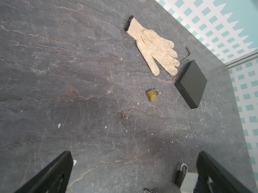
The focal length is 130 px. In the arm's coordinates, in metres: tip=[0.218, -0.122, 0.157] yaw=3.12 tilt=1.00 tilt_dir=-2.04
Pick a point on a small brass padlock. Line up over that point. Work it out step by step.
Small brass padlock: at (152, 96)
Spot straight below the gripper: (81, 151)
Error right in the image ≈ 0.154 m
Error up in the image ≈ 0.117 m
Image right, in the arm's axes = (cos(yaw), sin(yaw)) = (cos(3.12), sin(3.12)) = (-1.000, 0.022)
Image up, in the arm's axes = (-sin(yaw), cos(yaw)) = (-0.022, -1.000)
Move = error right × image right + error up × image up = 0.154 × (-1.000, 0.022) + 0.117 × (-0.022, -1.000) = (-0.157, -0.114) m
New position = tip + move = (0.218, -0.122) + (-0.157, -0.114) = (0.061, -0.236) m
Distance to move = √((-0.157)² + (-0.114)²) = 0.194 m
Already lined up (within 0.02 m)? 0.194 ≥ 0.02, so no
